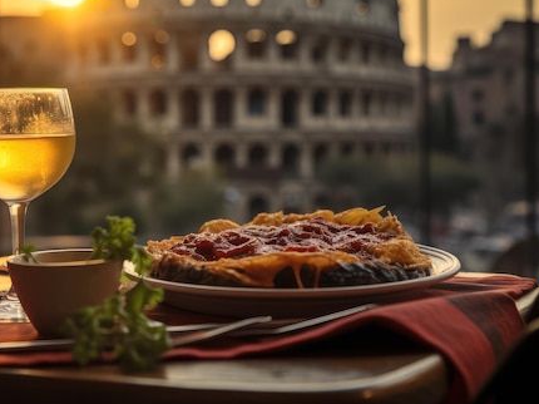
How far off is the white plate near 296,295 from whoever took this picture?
Around 969 mm.
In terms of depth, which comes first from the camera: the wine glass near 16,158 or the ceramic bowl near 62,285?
Pretty sure it's the ceramic bowl.
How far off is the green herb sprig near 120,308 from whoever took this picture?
Its depth is about 890 mm.
